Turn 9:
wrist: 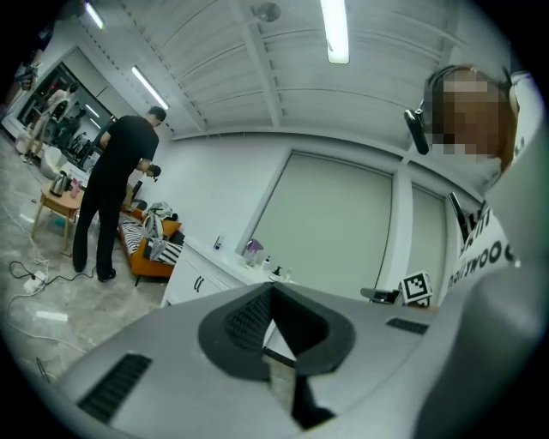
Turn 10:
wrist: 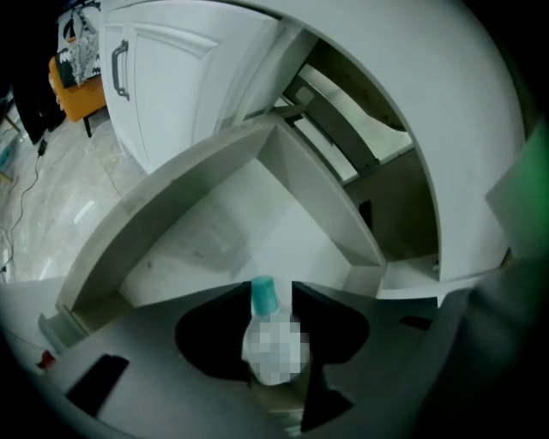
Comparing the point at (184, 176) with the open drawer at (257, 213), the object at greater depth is the open drawer at (257, 213).
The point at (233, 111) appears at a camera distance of 0.3ft.
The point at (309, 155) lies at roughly 0.4ft from the camera.
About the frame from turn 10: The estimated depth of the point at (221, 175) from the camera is 0.4ft.
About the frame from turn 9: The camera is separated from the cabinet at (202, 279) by 2.8ft.
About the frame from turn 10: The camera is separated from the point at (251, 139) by 0.3ft.
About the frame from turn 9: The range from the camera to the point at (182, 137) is 9.2ft.
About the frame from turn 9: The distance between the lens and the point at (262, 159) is 6.1ft.
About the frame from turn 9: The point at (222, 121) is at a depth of 7.4ft.
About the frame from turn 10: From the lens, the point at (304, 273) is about 0.5ft away.
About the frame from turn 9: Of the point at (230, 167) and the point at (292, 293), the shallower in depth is the point at (292, 293).
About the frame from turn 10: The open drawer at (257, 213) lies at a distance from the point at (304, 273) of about 0.3ft.
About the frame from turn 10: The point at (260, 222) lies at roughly 0.5ft from the camera.
